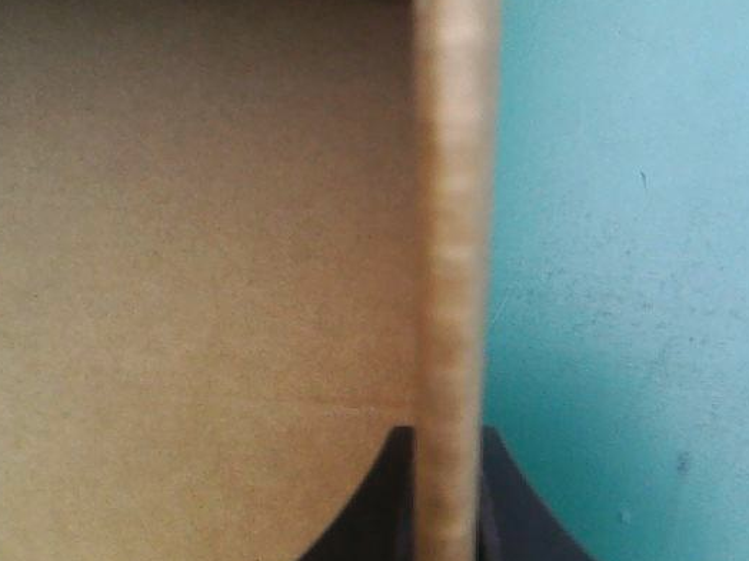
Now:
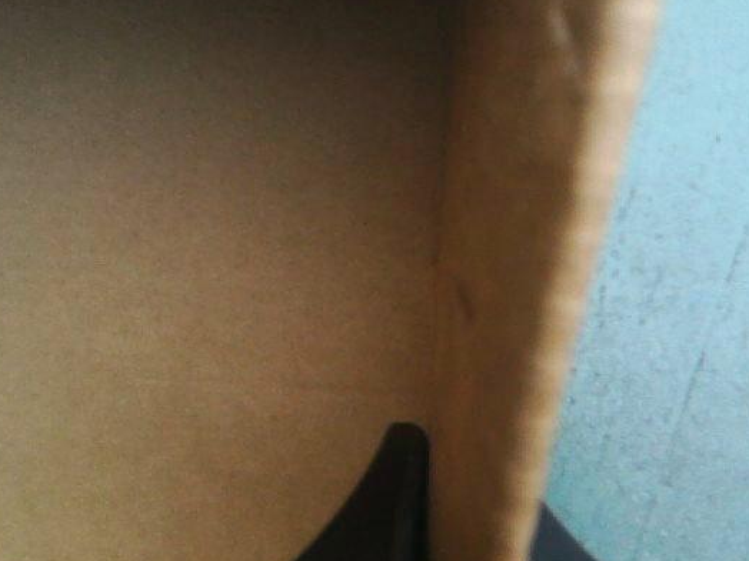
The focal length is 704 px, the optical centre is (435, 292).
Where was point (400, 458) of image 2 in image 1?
on the gripper
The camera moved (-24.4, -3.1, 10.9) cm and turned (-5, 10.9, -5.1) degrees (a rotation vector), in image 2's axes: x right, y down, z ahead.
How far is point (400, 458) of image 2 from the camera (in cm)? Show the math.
Match in image 1: it moves with the camera, so can't triangulate
Depth ≈ 10.4 cm
